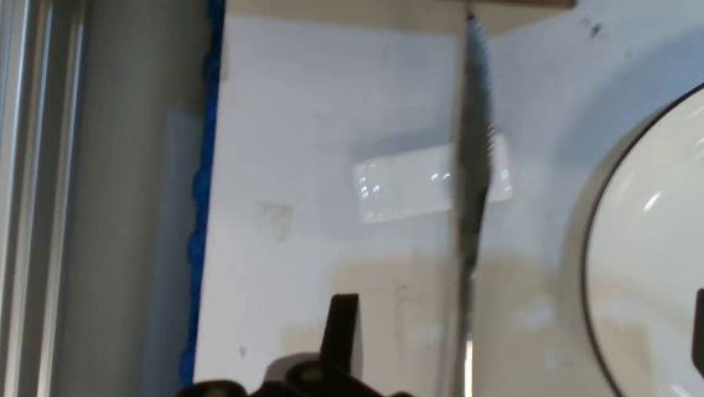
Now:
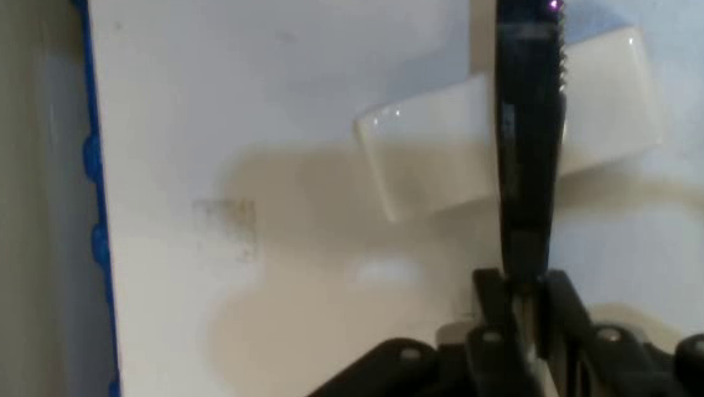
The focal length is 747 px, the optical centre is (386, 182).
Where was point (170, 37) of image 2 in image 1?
[261, 109]
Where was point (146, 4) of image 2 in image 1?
[251, 89]
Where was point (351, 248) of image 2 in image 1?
[341, 239]
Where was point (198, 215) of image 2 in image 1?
[260, 209]
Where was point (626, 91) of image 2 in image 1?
[491, 166]
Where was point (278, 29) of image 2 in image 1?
[319, 111]
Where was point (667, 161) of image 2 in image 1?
[518, 210]
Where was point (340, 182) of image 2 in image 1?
[340, 200]
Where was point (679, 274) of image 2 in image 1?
[519, 275]
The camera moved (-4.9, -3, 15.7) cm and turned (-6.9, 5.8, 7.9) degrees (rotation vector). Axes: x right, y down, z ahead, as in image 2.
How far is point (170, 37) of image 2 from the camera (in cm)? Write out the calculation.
In image 1: (261, 109)
Lens distortion: small
With the camera's turn undone = (261, 109) rotated by (6.9, -5.8, -7.9) degrees = (163, 38)
Shift in x = 163 - 170 = -7 px, too small to triangulate
Depth ≈ 22.0 cm
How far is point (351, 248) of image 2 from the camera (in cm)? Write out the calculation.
In image 1: (341, 239)
Lens distortion: small
With the camera's turn undone = (341, 239) rotated by (6.9, -5.8, -7.9) degrees = (267, 160)
Shift in y = 160 - 248 = -88 px
Pixels from centre = 160 - 182 = -22 px
Depth = (focal length · move down - pixels from centre · move ahead) / shift = (747 · (-3) - (-22) · 15.7) / (-88) = (-2241 - (-345.4)) / (-88) = -1895.6 / (-88) = 21.5 cm
